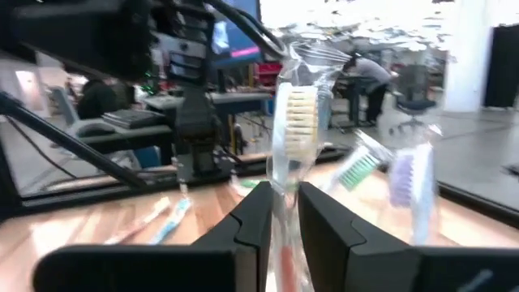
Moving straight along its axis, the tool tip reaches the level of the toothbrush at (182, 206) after 29.9 centimetres.
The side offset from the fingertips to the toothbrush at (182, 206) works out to 14.6 centimetres left.
